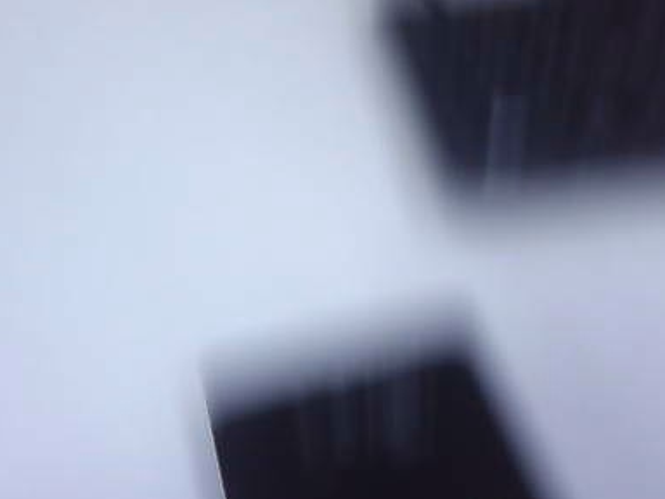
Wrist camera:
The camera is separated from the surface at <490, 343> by 255 mm.
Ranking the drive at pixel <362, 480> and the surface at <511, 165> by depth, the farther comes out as the surface at <511, 165>.
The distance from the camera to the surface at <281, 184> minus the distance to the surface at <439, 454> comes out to 84 mm.
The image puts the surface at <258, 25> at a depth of 376 mm.
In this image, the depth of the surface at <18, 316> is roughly 262 mm.
